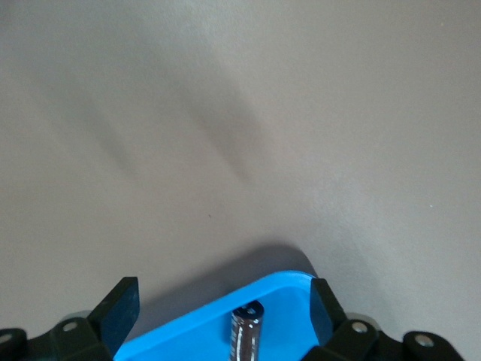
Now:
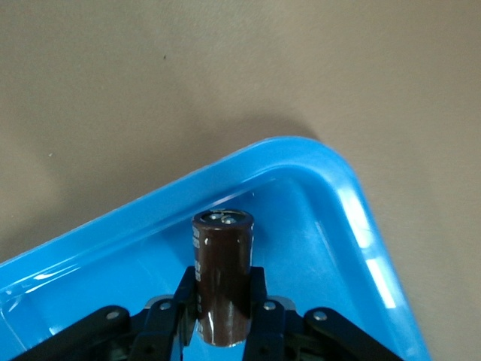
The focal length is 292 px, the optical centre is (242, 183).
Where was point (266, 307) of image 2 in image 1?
on the gripper
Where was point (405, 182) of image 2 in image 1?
[354, 274]
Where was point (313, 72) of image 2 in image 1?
[296, 220]
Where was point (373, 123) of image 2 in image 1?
[333, 245]
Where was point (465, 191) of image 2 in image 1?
[389, 277]
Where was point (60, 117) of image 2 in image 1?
[144, 251]
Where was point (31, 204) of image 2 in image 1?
hidden
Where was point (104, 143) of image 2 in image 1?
[172, 264]
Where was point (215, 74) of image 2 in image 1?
[238, 224]
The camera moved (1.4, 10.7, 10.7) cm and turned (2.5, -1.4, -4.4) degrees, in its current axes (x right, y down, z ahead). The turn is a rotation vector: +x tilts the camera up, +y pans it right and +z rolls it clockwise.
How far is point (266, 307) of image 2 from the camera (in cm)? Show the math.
In image 1: it moves with the camera, so can't triangulate
Estimated depth ≈ 11.6 cm
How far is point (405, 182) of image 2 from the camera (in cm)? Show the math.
In image 1: (354, 274)
Lens distortion: small
Without the rotation = (354, 274) rotated by (-2.5, 1.4, 4.4) degrees = (356, 298)
Disparity in y = 298 − 182 = 116 px
Pixels from centre = 298 − 183 = 115 px
Depth = (focal length × move down − pixels from centre × move ahead) / disparity = (292 × 10.7 − 115 × 10.7) / 116 = (3124.4 − 1230.5) / 116 = 1893.9 / 116 = 16.3 cm
